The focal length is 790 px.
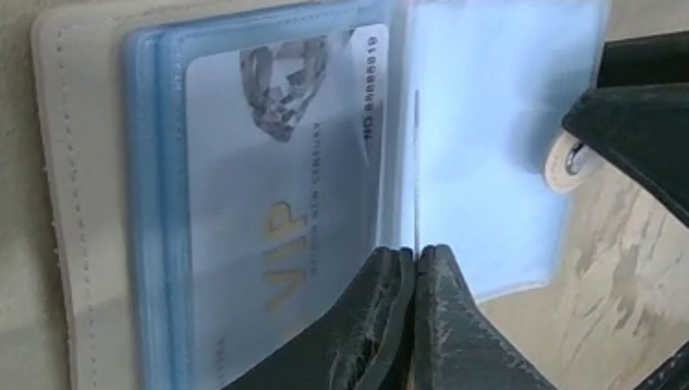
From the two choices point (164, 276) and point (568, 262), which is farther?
point (568, 262)

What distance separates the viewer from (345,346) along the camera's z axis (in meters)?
0.095

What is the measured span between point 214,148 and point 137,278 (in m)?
0.030

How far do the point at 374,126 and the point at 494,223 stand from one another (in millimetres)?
58

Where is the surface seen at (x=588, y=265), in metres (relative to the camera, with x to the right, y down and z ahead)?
(0.103, 0.030, 0.326)

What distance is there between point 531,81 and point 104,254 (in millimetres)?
113

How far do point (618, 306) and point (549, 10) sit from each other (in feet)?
0.692

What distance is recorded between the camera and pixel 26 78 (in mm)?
140

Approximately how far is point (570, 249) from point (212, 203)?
185mm

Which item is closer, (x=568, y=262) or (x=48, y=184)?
(x=48, y=184)

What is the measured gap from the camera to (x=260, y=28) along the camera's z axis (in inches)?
6.20

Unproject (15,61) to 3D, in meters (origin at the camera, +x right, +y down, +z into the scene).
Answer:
(-0.054, -0.022, 0.138)

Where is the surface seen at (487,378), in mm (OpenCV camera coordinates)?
(15, 19, 84)

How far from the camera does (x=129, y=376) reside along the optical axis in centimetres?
17.5

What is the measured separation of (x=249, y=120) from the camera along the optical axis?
164 mm

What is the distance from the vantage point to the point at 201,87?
0.505 feet

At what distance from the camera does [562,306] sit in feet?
1.050

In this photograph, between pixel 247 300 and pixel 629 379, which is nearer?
pixel 247 300

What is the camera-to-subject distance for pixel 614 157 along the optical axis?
0.204m

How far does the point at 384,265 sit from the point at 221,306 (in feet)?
0.197

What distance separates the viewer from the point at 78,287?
0.161 metres

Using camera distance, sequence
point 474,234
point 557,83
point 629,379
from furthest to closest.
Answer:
point 629,379 > point 474,234 > point 557,83

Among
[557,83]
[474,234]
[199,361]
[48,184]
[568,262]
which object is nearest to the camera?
[48,184]
